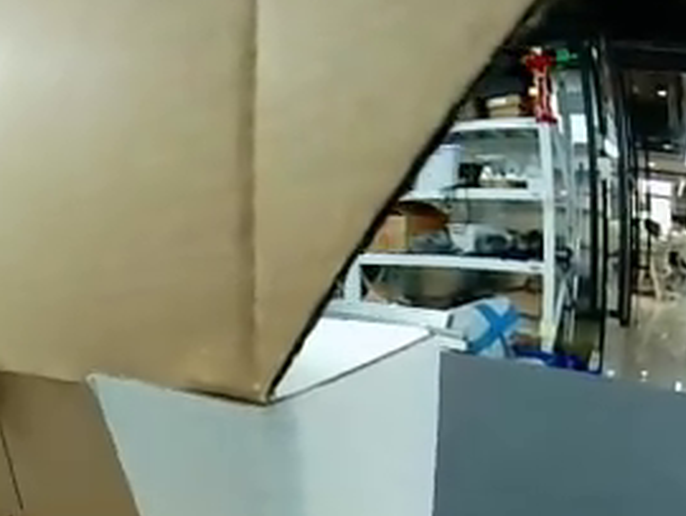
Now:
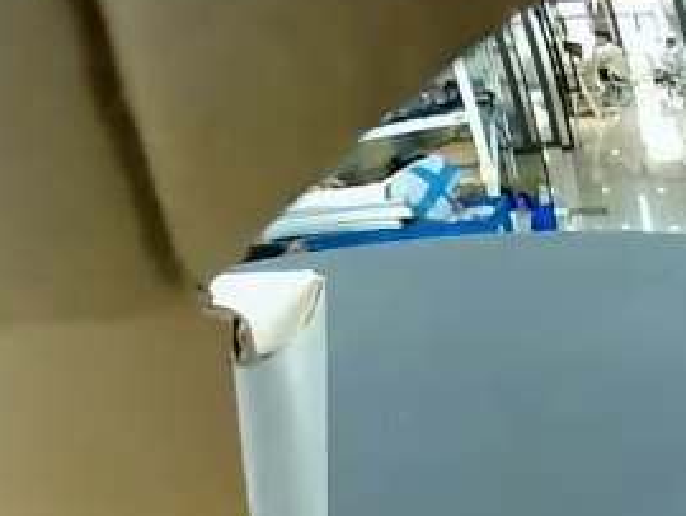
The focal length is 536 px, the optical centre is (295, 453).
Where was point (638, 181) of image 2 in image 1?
[679, 370]
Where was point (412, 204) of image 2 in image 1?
[470, 340]
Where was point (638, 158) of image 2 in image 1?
[684, 347]
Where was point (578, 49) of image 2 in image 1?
[656, 229]
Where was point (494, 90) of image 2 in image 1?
[573, 249]
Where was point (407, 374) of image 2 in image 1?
[508, 463]
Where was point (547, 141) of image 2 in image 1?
[611, 310]
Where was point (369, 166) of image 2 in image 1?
[434, 293]
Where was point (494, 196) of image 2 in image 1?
[546, 352]
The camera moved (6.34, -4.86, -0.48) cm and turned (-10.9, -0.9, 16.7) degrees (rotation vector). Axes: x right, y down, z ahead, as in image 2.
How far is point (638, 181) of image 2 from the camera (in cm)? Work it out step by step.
Same point in image 1: (679, 370)
Lens distortion: too large to triangulate
Estimated depth ~ 266.9 cm
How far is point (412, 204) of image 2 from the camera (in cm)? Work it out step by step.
Same point in image 1: (470, 340)
Lens distortion: too large to triangulate
Estimated depth ~ 211.1 cm
